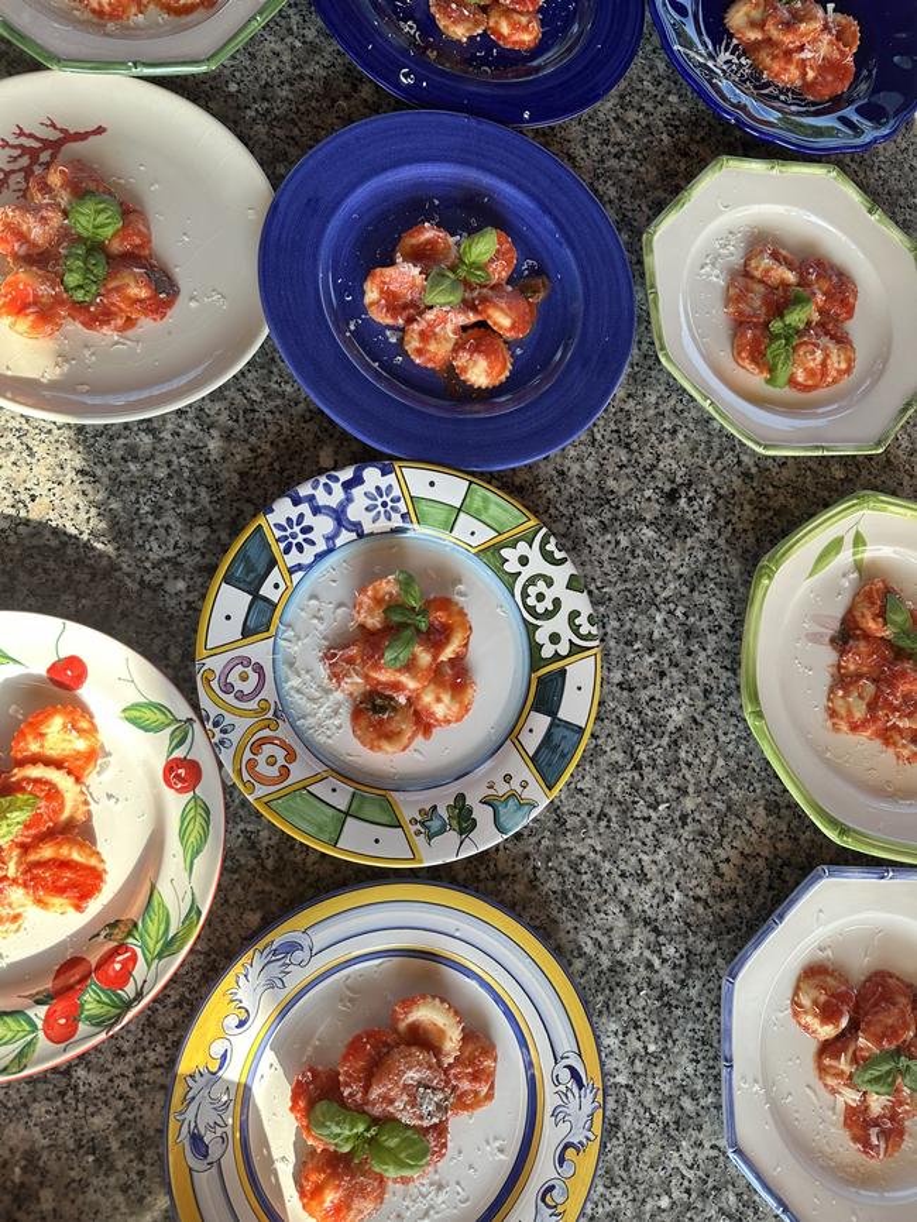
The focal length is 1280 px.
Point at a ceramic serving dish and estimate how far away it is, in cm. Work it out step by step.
Pixel: (316, 614)
Edge pixels: (240, 535), (553, 795)
Apparent size = √((553 − 240)² + (795 − 535)²) = 407 px
Physical size ≈ 26.8 cm
Distance from the camera = focal length × physical size / apparent size = 1280 × 26.8 / 407 = 84.3 cm
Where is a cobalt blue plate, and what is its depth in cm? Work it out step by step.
Pixel: (456, 198)
Edge pixels: (287, 181), (608, 398)
Apparent size = √((608 − 287)² + (398 − 181)²) = 387 px
Physical size ≈ 26.3 cm
Distance from the camera = focal length × physical size / apparent size = 1280 × 26.3 / 387 = 87.0 cm
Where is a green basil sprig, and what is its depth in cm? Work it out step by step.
Pixel: (371, 1139)
Edge pixels: (309, 1114), (428, 1162)
Apparent size = √((428 − 309)² + (1162 − 1114)²) = 128 px
Physical size ≈ 7.8 cm
Distance from the camera = focal length × physical size / apparent size = 1280 × 7.8 / 128 = 78.0 cm
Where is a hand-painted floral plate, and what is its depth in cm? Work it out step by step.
Pixel: (356, 994)
Edge pixels: (178, 1070), (597, 1049)
Apparent size = √((597 − 178)² + (1070 − 1049)²) = 420 px
Physical size ≈ 27.3 cm
Distance from the camera = focal length × physical size / apparent size = 1280 × 27.3 / 420 = 83.2 cm
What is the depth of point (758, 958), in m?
0.863
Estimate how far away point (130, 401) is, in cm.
82.3
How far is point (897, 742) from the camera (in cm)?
89.3
